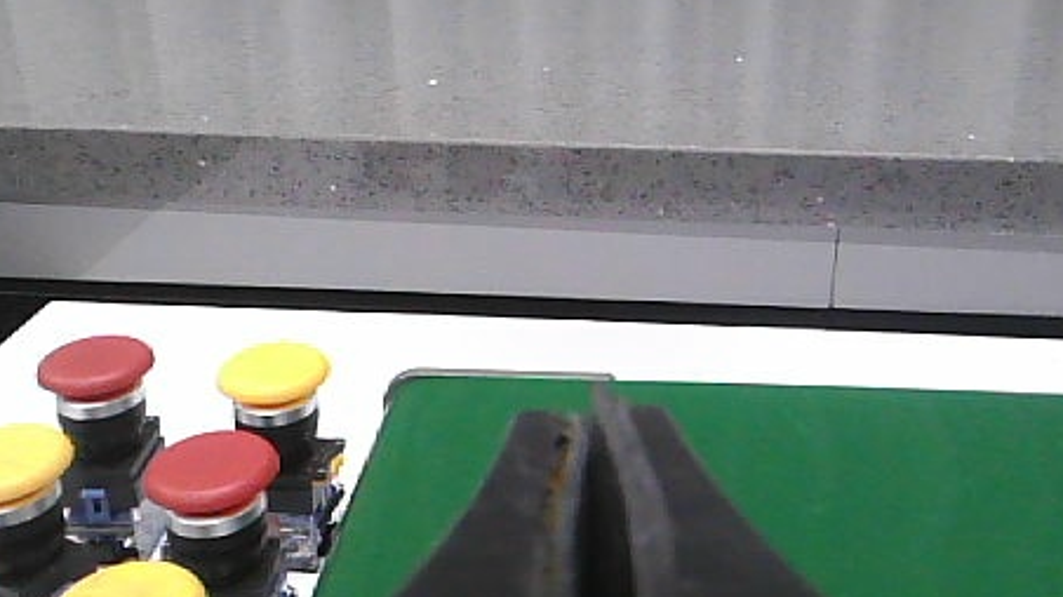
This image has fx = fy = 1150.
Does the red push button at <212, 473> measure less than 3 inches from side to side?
Yes.

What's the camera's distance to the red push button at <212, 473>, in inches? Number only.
13.4

